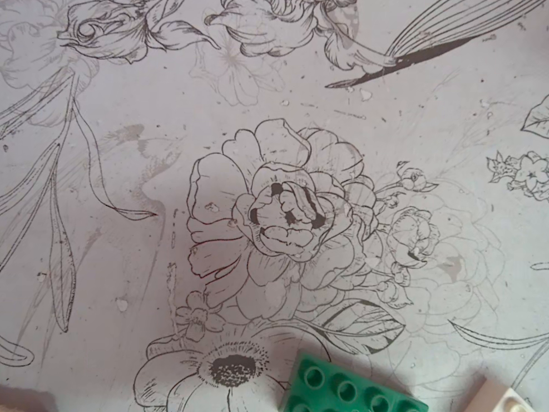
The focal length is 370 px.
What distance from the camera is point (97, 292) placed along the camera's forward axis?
19.7 centimetres

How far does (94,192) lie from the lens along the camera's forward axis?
8.26 inches

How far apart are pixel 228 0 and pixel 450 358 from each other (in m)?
0.233

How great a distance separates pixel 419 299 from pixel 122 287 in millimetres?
159

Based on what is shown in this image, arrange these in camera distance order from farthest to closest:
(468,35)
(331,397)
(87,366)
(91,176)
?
(468,35) → (91,176) → (87,366) → (331,397)

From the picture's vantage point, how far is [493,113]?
0.225m

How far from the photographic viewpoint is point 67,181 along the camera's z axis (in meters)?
0.211

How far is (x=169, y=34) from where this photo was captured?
233 mm

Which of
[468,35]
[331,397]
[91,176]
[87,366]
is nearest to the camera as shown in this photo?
[331,397]

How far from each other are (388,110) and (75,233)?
0.188 metres

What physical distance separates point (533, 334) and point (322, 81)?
17.8cm

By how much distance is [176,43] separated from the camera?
0.232 meters

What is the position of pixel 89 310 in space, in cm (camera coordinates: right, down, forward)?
(-9.6, 5.1, 19.5)

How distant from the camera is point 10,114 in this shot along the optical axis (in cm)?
21.9

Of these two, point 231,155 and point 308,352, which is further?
point 231,155

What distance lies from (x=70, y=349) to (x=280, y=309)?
10.9 centimetres

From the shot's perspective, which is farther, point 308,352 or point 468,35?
point 468,35

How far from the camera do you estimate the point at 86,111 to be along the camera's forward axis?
0.221 metres

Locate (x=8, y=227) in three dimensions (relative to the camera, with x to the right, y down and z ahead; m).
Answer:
(-0.142, 0.012, 0.204)

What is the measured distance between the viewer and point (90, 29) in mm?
233

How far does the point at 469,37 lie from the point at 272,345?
8.32 inches

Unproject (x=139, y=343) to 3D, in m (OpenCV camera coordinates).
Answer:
(-0.070, 0.067, 0.192)

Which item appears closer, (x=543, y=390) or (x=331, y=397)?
(x=331, y=397)
